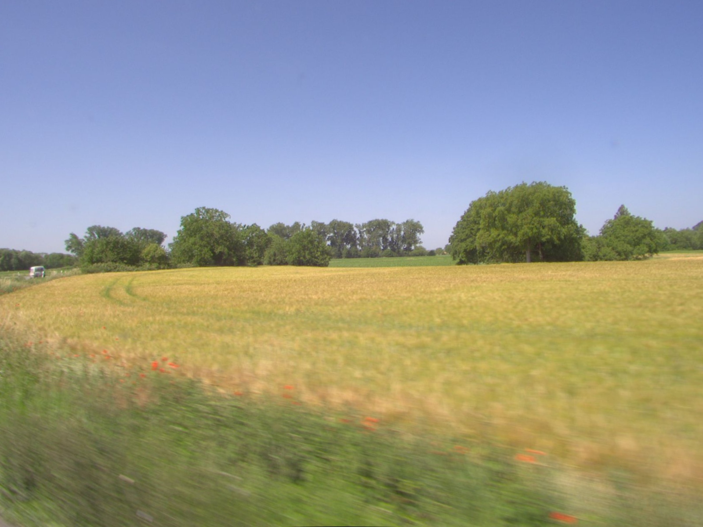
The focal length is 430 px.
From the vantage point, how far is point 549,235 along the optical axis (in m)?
78.3

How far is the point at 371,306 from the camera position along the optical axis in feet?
58.9

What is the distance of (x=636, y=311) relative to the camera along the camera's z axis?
1270cm

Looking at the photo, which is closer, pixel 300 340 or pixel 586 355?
pixel 586 355

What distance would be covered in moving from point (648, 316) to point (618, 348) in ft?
15.5

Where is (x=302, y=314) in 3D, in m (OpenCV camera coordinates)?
(-1.92, 1.90, 16.66)

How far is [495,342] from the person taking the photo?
8804 millimetres

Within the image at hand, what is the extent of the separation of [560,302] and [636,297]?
389 centimetres

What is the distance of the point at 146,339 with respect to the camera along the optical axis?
35.7 feet

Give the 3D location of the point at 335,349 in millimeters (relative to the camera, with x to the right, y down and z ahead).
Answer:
(-331, 1673, 8710)

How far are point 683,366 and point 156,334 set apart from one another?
11436 millimetres

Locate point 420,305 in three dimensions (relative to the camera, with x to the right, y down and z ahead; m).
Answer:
(2.66, 1.55, 16.75)

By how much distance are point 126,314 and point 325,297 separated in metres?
8.77

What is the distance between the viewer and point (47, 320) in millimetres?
14245

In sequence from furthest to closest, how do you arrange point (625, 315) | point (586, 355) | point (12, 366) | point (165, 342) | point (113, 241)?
1. point (113, 241)
2. point (625, 315)
3. point (165, 342)
4. point (586, 355)
5. point (12, 366)

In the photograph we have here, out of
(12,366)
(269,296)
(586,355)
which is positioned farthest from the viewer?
(269,296)

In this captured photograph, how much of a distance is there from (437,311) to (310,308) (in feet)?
17.2

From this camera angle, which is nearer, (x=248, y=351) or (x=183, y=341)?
(x=248, y=351)

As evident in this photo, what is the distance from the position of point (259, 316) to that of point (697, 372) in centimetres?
1260

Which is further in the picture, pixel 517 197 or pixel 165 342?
pixel 517 197

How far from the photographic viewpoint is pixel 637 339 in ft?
31.6

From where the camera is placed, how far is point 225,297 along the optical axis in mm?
23236

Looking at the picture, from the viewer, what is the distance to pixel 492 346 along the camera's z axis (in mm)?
8544
